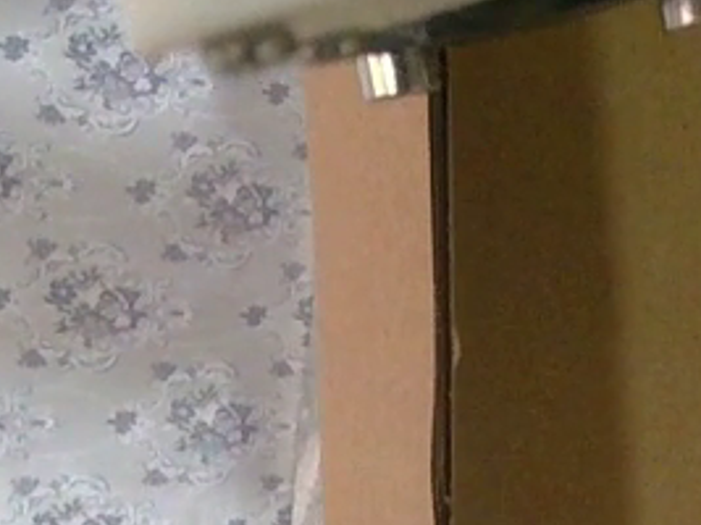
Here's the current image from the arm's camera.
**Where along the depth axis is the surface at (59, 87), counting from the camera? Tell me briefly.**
Roughly 50.1 centimetres from the viewpoint.

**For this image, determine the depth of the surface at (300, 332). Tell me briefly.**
That's 56.0 centimetres.

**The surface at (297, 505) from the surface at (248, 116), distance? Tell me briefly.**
About 20.0 centimetres.

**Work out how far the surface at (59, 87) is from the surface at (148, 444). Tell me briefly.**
Around 18.0 centimetres, point to point.

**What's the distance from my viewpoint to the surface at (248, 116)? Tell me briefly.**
Depth: 54.2 centimetres.

